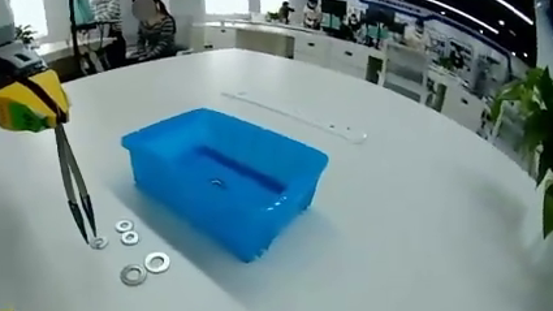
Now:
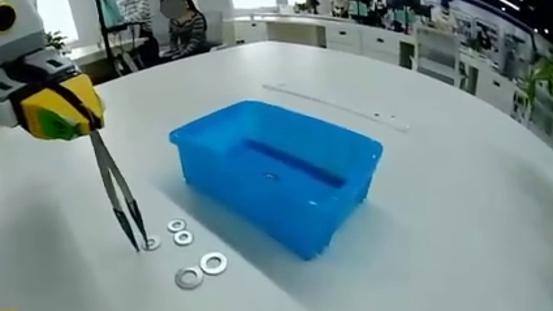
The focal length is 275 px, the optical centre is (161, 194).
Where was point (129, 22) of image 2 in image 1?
[99, 21]
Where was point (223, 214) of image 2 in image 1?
[169, 216]
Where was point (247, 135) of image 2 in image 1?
[201, 142]
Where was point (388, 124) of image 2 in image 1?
[342, 135]
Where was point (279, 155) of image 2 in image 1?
[228, 162]
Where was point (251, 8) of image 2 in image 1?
[224, 14]
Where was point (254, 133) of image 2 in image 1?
[207, 140]
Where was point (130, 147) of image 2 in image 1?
[87, 149]
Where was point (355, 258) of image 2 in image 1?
[295, 262]
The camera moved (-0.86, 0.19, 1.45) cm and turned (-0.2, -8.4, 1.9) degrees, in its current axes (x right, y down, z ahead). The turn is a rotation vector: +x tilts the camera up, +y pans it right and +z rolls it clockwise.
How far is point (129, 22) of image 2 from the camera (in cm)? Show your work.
Match in image 1: (99, 21)
Lens distortion: too large to triangulate
Depth ~ 166.1 cm
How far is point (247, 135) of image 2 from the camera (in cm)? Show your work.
Match in image 1: (201, 142)
Lens distortion: small
Corrected for the turn = (201, 142) rotated by (0.2, 8.4, -1.9) degrees = (242, 137)
Disparity in x = 242 - 247 = -5 px, too small to triangulate
Depth ~ 30.5 cm
